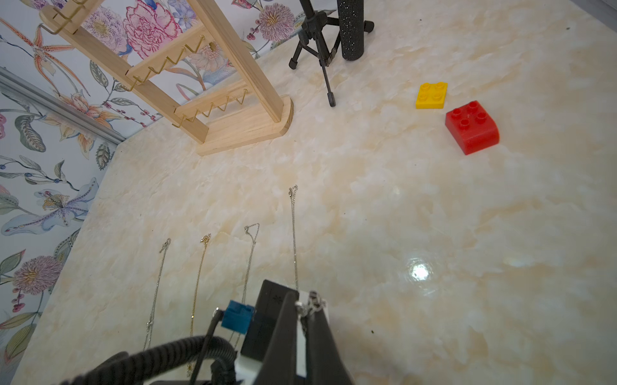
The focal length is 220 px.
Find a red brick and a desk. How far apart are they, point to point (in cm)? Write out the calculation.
Red brick: at (472, 128), depth ≈ 23.2 cm
Desk: at (434, 233), depth ≈ 22.5 cm
Offset in the image plane ≈ 11.3 cm
Depth offset = 23.2 - 22.5 = 0.7 cm
Total distance = √(offset in the image plane² + depth offset²) = √(11.3² + 0.7²) = 11.3 cm
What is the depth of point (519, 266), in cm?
18.6
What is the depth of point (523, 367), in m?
0.163
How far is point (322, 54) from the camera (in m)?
0.365
